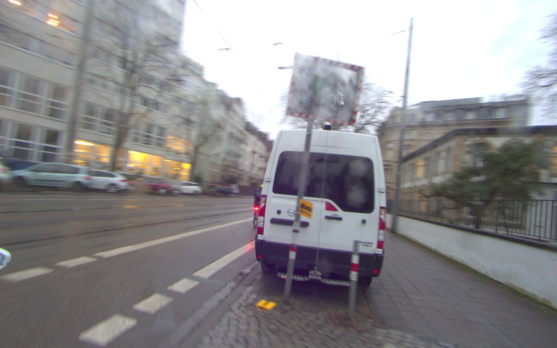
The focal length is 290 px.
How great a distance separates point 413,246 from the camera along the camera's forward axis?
10.6m

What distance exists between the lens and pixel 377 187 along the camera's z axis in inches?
173

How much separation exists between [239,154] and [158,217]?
57.5 m

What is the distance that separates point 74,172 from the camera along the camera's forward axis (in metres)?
16.8

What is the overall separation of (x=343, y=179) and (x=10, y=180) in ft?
57.2

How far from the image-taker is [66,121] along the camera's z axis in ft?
81.7

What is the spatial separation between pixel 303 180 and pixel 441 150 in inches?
1061

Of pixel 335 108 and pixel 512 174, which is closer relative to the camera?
pixel 335 108

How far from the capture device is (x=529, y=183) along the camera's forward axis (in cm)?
1459

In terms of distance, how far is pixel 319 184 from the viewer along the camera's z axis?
441cm

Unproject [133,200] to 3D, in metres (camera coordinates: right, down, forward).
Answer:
(-8.28, 1.01, 16.19)

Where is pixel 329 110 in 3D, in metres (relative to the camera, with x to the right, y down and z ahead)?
(0.61, -0.84, 3.54)

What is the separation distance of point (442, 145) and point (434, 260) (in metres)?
22.2

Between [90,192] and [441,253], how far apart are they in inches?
766

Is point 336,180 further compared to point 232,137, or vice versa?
point 232,137

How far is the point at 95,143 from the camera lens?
30280mm

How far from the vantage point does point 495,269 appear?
6.24 metres

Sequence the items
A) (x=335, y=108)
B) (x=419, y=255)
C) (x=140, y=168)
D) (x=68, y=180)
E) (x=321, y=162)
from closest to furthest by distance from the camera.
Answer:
(x=335, y=108) → (x=321, y=162) → (x=419, y=255) → (x=68, y=180) → (x=140, y=168)

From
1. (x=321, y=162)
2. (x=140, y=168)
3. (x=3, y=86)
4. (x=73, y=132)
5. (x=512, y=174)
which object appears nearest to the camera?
(x=321, y=162)

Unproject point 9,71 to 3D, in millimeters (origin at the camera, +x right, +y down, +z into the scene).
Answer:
(-20628, -8144, 21869)

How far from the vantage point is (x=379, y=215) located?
433cm

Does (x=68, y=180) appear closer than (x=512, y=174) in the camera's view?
No

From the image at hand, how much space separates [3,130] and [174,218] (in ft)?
83.6
